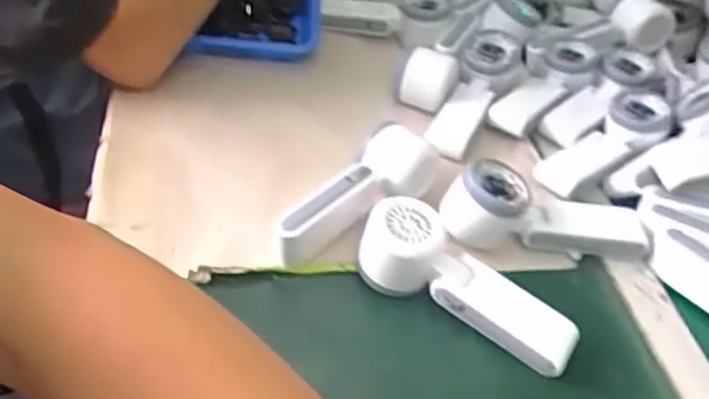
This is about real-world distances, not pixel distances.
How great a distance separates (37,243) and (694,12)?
87.6 centimetres

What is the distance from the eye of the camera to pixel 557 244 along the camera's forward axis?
1.874ft

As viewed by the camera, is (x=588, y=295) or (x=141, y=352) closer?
(x=141, y=352)

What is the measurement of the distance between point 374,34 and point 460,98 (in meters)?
0.197

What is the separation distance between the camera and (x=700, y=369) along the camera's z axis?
496mm

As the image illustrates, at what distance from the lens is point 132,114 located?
67.2 cm

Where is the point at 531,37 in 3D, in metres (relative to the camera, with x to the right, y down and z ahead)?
(0.216, -0.197, 0.838)

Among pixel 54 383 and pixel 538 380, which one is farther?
pixel 538 380

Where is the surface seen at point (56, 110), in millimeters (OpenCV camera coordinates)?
(-359, -107, 827)

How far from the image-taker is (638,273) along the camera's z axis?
57.1 cm

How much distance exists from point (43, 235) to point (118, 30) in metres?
0.686

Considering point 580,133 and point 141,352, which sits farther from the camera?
point 580,133

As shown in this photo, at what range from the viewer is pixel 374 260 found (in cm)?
50.0

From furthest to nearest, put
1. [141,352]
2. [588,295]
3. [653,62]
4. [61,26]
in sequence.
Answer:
1. [653,62]
2. [61,26]
3. [588,295]
4. [141,352]

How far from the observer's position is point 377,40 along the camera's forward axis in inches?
33.37

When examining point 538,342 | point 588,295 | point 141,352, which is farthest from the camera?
point 588,295

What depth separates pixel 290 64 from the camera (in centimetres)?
76.9

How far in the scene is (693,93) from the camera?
2.260ft

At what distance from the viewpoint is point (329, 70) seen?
79.7cm

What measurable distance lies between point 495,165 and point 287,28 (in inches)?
15.08

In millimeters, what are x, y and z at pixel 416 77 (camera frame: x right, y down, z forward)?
(67, -131, 738)

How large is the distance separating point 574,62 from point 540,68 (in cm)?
3.7

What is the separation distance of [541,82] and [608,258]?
10.08 inches
